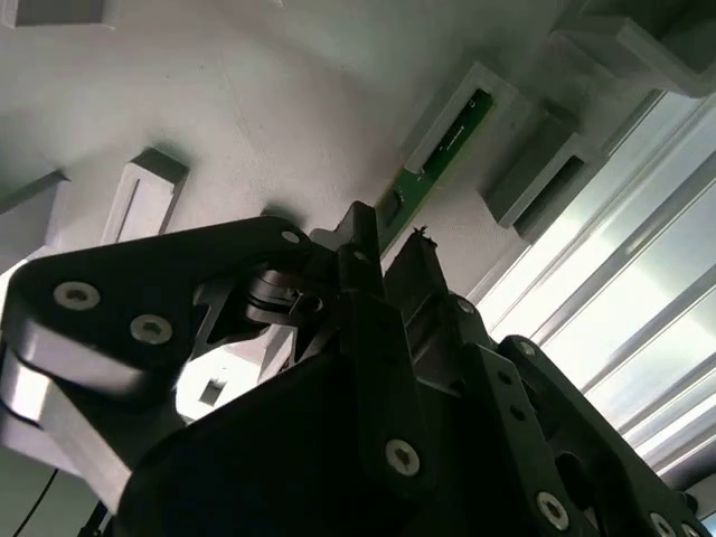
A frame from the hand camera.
- Which object has the greater depth, point (254, 178) or point (21, 439)?
- point (254, 178)
- How much farther away does point (375, 33) sit than point (421, 431)?
- 6.7 centimeters
- Tell me if point (586, 318) is farther away than point (290, 101).
- yes
- Find the distance between point (375, 33) and point (21, 439).
- 13.4 centimeters
- Find the distance between point (188, 294) and the camera.
- 7.9 centimeters
